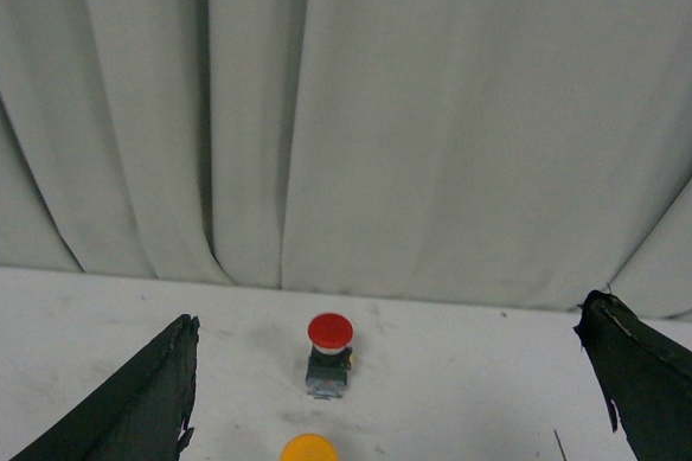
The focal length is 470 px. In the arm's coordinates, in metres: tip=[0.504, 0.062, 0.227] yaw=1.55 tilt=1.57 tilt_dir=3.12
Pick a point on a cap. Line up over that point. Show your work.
Cap: pixel (311, 456)
Where the gripper would land: below the picture
Offset right in the picture ≈ -0.009 m
Offset up in the picture ≈ 0.108 m
Picture right, in the arm's axes = (cos(yaw), sin(yaw)) = (cos(1.55), sin(1.55)) = (0.021, 1.000)
Picture up, in the arm's axes = (-sin(yaw), cos(yaw)) = (-1.000, 0.021)
Move = offset right × picture right + offset up × picture up = -0.009 × (0.021, 1.000) + 0.108 × (-1.000, 0.021) = (-0.108, -0.007) m
Target = tip + move = (0.504, 0.062) + (-0.108, -0.007) = (0.396, 0.055) m
Distance to move = √((-0.108)² + (-0.007)²) = 0.108 m
Lined up already (within 0.02 m)? 0.108 ≥ 0.02, so no
